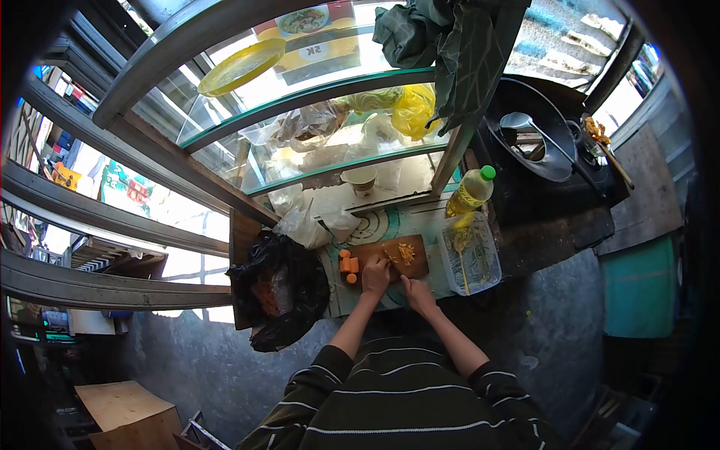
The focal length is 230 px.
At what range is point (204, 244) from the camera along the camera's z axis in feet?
1.53

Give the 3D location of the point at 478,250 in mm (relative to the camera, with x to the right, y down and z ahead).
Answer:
(359, 52, 578)

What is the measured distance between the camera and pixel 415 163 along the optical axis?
63.2 cm

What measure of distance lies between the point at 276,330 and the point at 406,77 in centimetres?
52.1

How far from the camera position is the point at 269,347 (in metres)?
0.46

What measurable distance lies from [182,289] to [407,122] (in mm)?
567

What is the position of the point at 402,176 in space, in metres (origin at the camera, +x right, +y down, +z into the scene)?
(0.147, -0.157, 0.634)

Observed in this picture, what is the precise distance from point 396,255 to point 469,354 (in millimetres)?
323

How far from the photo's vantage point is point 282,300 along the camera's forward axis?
19.54 inches

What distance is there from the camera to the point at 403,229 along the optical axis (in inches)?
24.66

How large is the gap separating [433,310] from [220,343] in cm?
160.0

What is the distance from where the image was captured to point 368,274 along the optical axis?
1.744ft

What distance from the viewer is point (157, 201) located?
1.71m

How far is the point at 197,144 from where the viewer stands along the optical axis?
10.48 inches

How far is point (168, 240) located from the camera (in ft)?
1.28

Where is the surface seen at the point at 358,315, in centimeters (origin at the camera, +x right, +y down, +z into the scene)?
(1.6, 17.3, 45.4)

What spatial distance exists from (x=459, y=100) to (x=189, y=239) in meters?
0.54
